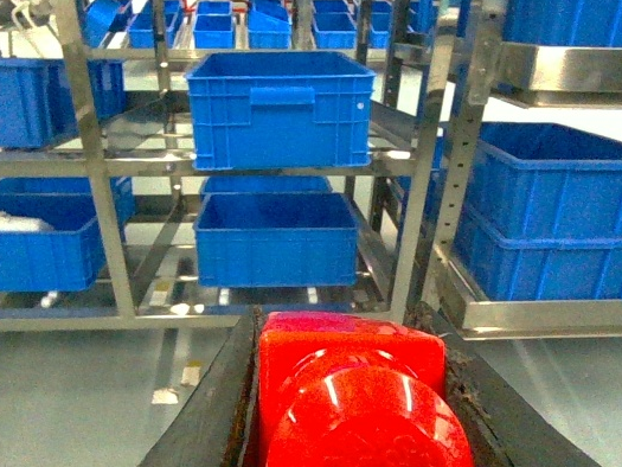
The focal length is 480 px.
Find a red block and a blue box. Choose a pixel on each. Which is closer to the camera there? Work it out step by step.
Red block: at (356, 411), depth ≈ 6.5 cm
Blue box: at (290, 109), depth ≈ 81.2 cm
Depths: 6.5 < 81.2
Answer: red block
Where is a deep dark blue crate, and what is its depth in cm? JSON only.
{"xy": [62, 260], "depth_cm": 119.1}
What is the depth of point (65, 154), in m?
0.955
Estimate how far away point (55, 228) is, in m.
1.446
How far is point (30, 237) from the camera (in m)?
1.159
